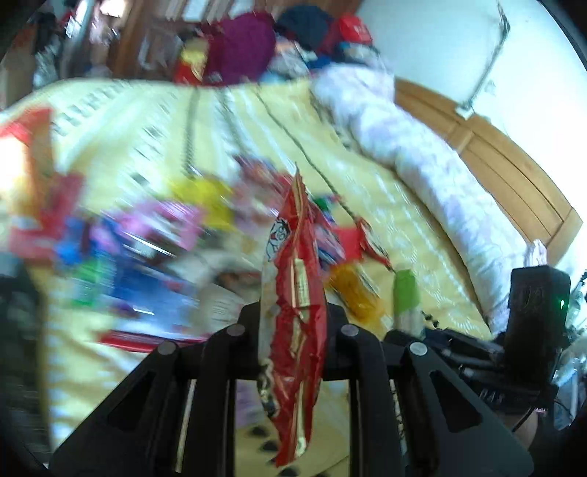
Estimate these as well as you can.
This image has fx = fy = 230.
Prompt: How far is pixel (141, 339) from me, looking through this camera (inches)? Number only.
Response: 6.3

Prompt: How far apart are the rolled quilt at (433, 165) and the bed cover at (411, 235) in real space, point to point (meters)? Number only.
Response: 0.287

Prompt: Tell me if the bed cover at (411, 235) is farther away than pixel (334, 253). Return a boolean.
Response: True

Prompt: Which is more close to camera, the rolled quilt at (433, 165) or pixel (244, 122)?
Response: rolled quilt at (433, 165)

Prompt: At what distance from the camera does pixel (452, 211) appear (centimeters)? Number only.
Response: 48.3

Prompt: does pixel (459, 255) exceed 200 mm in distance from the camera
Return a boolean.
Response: True

